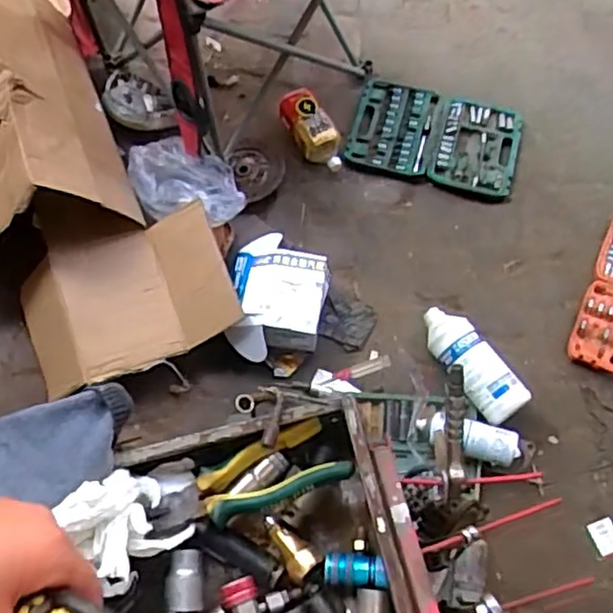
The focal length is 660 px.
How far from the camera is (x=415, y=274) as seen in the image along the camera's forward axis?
1432mm

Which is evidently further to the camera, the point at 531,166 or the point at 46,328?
the point at 531,166

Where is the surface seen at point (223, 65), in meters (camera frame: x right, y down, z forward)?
(-0.212, -0.615, 1.678)

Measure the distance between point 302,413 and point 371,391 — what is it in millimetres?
762

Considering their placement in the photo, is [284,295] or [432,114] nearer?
[284,295]

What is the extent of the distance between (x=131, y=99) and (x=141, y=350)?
2.068ft

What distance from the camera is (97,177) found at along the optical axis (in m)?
1.339

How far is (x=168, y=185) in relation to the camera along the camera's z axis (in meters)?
1.400

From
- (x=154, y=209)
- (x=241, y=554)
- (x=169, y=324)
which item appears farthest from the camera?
(x=154, y=209)

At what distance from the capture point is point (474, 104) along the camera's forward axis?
155.2 centimetres

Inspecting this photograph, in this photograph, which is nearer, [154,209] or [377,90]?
[154,209]

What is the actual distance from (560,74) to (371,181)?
21.75 inches

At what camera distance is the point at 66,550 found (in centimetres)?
36.5

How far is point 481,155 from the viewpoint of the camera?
1516 millimetres

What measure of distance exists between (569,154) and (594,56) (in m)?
0.271

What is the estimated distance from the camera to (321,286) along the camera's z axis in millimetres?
1321

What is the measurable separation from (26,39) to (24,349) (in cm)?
65.3

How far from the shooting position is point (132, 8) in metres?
1.757

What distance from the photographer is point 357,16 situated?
69.63 inches

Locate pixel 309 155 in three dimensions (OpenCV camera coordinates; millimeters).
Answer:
(7, -351, 1525)

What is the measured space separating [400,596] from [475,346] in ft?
2.686

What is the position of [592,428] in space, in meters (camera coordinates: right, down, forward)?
(0.556, 0.237, 1.279)

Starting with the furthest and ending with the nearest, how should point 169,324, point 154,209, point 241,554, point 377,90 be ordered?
point 377,90 > point 154,209 > point 169,324 > point 241,554
